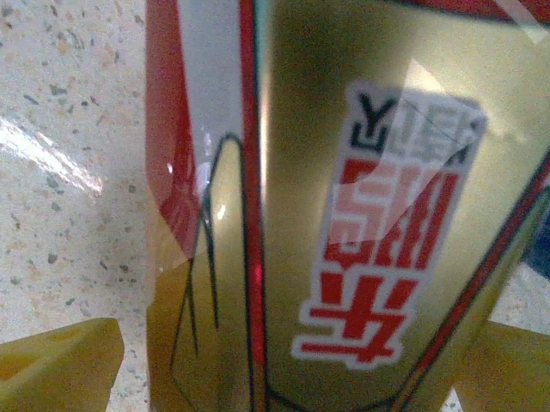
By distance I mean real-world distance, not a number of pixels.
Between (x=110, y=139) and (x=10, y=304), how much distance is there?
0.211 ft

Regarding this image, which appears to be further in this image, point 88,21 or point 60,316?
point 60,316

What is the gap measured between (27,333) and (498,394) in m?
0.14

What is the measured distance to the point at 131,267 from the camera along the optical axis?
0.10 meters

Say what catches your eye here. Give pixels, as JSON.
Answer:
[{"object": "red-and-gold-labelled bottle", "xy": [343, 215]}]

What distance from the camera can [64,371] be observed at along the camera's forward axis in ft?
0.23

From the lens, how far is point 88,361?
7.8cm

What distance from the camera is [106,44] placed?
0.276 ft

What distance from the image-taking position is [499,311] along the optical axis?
126 mm

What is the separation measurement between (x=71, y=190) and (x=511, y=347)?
0.382 ft

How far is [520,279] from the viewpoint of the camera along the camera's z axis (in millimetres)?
121

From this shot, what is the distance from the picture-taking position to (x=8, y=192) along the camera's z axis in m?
0.09

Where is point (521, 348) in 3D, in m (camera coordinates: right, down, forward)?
(0.052, 0.029, 0.070)

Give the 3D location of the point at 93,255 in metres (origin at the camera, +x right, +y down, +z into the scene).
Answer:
(-0.056, 0.014, 0.103)

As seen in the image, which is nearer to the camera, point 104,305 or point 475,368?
point 475,368

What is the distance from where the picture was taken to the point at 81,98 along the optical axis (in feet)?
0.29

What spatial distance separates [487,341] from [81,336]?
93mm
